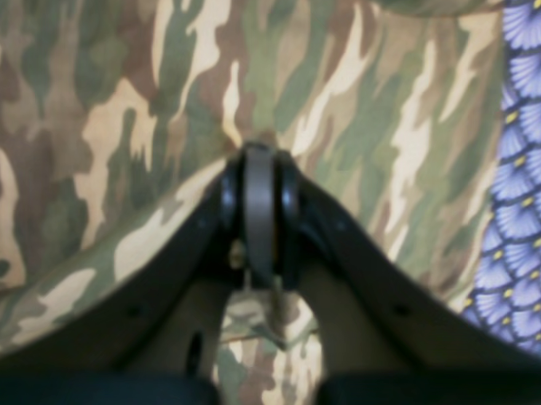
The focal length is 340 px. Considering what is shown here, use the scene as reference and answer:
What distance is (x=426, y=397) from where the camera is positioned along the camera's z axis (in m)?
0.038

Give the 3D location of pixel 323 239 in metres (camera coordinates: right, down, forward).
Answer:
(0.012, 0.009, 0.079)

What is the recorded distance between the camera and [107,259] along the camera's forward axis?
156 mm

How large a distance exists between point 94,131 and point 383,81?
0.501ft

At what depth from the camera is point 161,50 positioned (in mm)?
161

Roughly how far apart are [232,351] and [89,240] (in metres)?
0.109

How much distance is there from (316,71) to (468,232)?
14.4 centimetres

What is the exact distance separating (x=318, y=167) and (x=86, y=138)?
0.122m

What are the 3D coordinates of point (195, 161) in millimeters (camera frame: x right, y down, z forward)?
(-40, -22, 178)

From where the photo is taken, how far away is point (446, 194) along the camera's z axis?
0.688 feet

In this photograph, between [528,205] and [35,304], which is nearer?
[35,304]

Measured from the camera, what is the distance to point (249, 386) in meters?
0.225

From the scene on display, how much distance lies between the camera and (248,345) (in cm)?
21.4

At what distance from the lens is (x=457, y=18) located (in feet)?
0.580

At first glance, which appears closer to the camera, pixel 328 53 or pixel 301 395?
pixel 328 53

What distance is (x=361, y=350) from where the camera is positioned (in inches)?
2.57

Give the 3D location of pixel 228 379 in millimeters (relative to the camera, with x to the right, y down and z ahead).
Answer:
(-27, 115, 220)

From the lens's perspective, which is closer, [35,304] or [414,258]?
[35,304]

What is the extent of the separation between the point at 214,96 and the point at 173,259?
0.119m

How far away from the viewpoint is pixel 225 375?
0.718 ft

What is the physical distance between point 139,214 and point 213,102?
68mm
